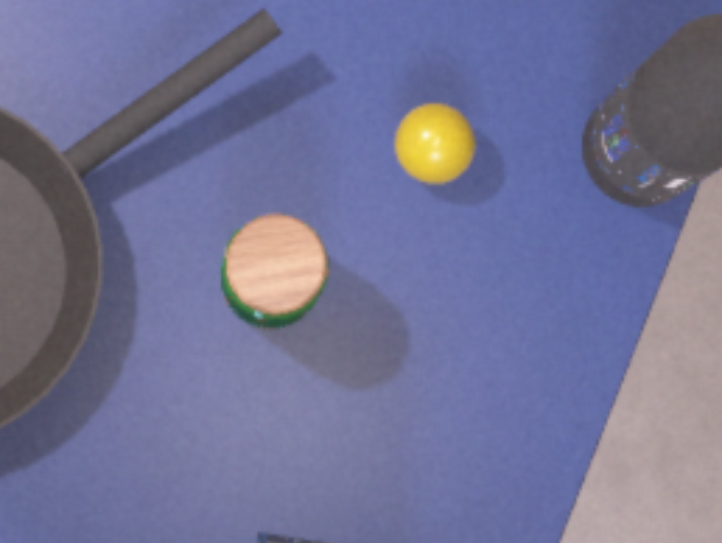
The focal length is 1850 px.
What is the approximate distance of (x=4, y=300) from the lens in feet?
4.254

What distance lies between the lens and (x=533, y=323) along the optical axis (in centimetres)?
132.8

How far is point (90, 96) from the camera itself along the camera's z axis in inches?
51.97

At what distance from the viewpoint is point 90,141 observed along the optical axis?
126.9cm
